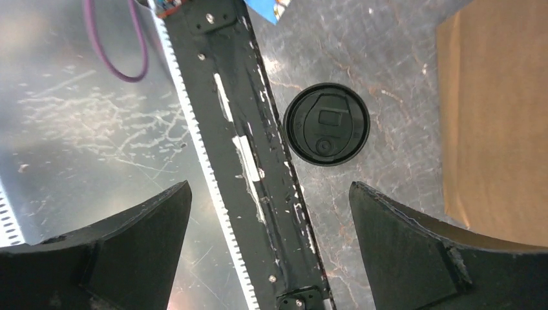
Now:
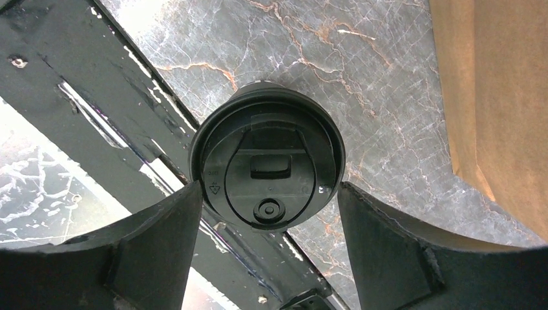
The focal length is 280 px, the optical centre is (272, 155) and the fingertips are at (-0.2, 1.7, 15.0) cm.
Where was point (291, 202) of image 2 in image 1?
[337, 142]
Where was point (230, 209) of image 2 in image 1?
[304, 140]
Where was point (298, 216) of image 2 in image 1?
[336, 156]
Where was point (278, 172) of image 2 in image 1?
[332, 123]
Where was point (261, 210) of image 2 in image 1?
[320, 144]
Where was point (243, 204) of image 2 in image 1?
[311, 138]
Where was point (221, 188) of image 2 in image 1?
[302, 126]
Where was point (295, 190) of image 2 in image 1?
[340, 135]
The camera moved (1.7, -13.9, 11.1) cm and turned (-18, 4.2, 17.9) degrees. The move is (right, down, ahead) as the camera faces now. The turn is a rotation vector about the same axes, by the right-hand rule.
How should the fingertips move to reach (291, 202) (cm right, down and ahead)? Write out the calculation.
Same point in image 1: (337, 142)
Lens distortion: small
With the camera's turn undone = (337, 142) rotated by (18, -4.2, -17.9) degrees = (298, 34)
Shift in y = 34 - 202 = -168 px
Pixels from centre = 34 - 155 = -121 px
Depth = (focal length · move down - pixels from centre · move ahead) / shift = (280 · (-13.9) - (-121) · 11.1) / (-168) = (-3892 - (-1343.1)) / (-168) = -2548.9 / (-168) = 15.2 cm
Right of the camera = (x - centre x) · depth / focal length = (291 - 272) · 15.2 / 280 = 1.0 cm
Down from the camera = (y - centre y) · depth / focal length = (202 - 155) · 15.2 / 280 = 2.6 cm
From the fingertips = (right, down, depth) - fingertips = (1.0, 2.6, 15.2) - (-0.2, 1.7, 15.0) = (1.2, 0.9, 0.2) cm
If I closed now, would that point be between the fingertips? yes
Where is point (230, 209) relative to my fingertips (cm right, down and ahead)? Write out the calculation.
Same point in image 1: (304, 140)
Lens distortion: small
With the camera's turn undone = (304, 140) rotated by (18, -4.2, -17.9) degrees = (264, 42)
Shift in y = 42 - 209 = -167 px
Pixels from centre = 42 - 155 = -113 px
Depth = (focal length · move down - pixels from centre · move ahead) / shift = (280 · (-13.9) - (-113) · 11.1) / (-167) = (-3892 - (-1254.3)) / (-167) = -2637.7 / (-167) = 15.8 cm
Right of the camera = (x - centre x) · depth / focal length = (230 - 272) · 15.8 / 280 = -2.4 cm
Down from the camera = (y - centre y) · depth / focal length = (209 - 155) · 15.8 / 280 = 3.0 cm
From the fingertips = (right, down, depth) - fingertips = (-2.4, 3.0, 15.8) - (-0.2, 1.7, 15.0) = (-2.2, 1.3, 0.8) cm
If I closed now, would that point be between the fingertips? maybe
